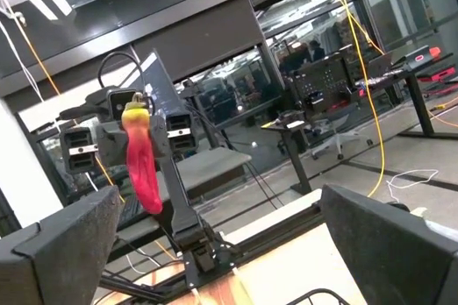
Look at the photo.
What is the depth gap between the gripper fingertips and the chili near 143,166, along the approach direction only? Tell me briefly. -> 0.204 m from the fingertips.
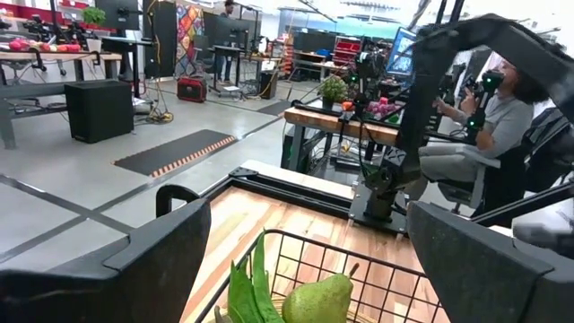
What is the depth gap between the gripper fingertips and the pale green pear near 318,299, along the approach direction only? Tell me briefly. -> 0.164 m from the fingertips.
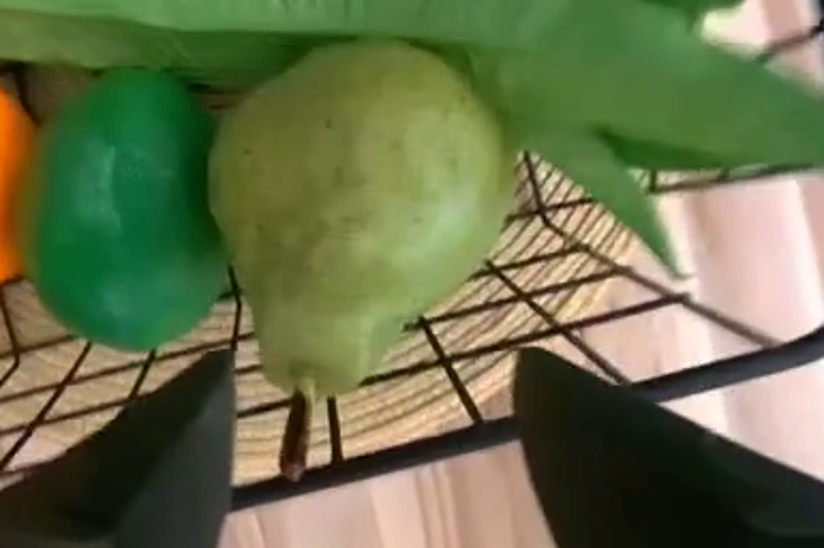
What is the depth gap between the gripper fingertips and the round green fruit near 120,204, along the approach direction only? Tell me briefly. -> 0.073 m from the fingertips.
